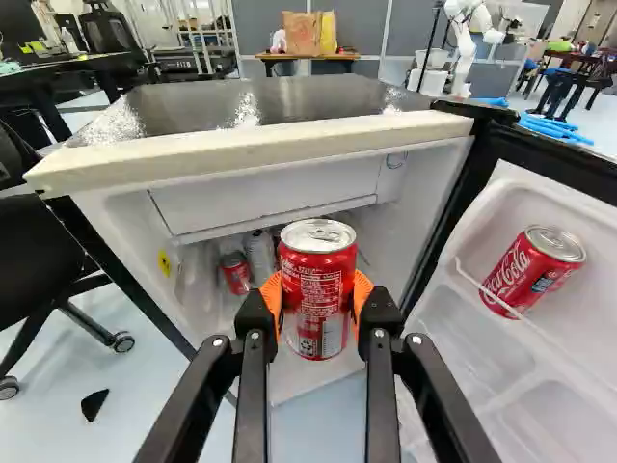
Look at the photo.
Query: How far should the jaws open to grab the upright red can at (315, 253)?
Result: around 4.9 cm
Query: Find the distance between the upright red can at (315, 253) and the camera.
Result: around 14.4 cm
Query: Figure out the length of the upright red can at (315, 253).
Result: around 10.9 cm
